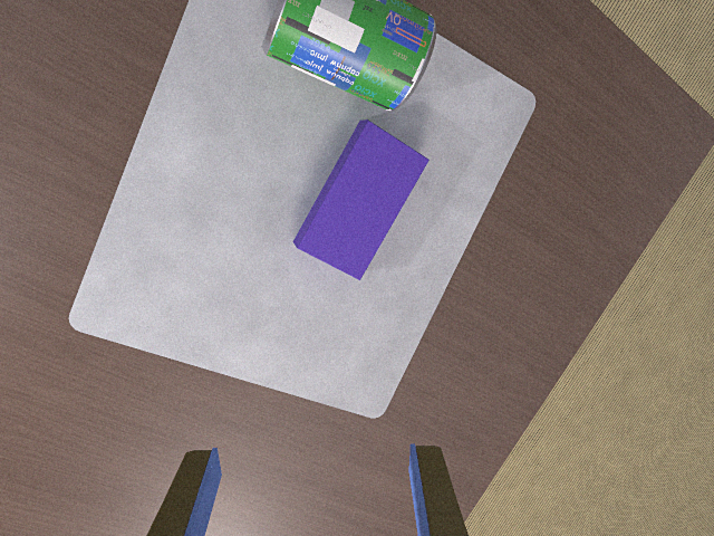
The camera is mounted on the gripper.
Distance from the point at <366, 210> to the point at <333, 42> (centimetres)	13
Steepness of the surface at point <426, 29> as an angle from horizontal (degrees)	30
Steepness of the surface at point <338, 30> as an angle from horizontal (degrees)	15
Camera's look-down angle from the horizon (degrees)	69
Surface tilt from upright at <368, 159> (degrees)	90
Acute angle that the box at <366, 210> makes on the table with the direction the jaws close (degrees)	59
